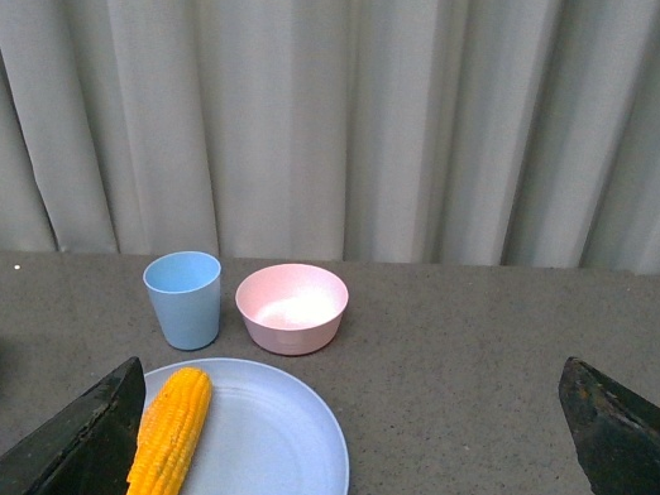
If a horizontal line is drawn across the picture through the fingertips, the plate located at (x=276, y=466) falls below it.
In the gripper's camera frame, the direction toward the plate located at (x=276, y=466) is down.
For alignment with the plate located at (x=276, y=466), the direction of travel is left.
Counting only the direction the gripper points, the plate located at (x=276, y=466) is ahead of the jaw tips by 19 cm.
